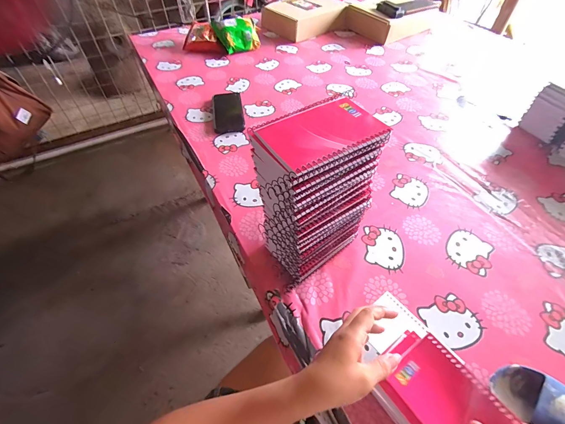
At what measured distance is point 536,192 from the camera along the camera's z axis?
590 mm

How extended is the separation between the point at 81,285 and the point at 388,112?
152.4 cm

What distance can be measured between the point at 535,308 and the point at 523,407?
0.16m

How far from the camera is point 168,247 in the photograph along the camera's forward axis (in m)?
1.50

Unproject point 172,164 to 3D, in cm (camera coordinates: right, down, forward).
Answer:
(-58.4, -25.6, 154.6)

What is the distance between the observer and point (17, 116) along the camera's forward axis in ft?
3.12

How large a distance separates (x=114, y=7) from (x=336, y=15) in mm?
813

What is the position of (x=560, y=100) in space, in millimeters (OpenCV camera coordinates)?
(617, -247, 642)

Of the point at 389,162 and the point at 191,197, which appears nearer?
the point at 389,162

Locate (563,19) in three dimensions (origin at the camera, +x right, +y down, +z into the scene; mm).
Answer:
(1319, -905, 1358)

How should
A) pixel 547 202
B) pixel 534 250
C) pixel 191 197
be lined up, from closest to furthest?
pixel 534 250 → pixel 547 202 → pixel 191 197

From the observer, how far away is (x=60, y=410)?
1.11 m

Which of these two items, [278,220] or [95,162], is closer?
[278,220]

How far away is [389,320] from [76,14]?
1.25 metres

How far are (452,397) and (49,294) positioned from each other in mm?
1670

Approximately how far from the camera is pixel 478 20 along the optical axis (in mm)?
1723

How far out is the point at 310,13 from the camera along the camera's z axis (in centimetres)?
103.4

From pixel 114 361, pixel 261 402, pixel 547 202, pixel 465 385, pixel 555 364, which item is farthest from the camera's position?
pixel 114 361

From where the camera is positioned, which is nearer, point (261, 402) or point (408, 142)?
point (261, 402)

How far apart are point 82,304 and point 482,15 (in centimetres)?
267.1

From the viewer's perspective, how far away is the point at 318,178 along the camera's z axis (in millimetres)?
304

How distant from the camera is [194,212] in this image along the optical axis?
5.363 ft

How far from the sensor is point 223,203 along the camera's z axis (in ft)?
1.85
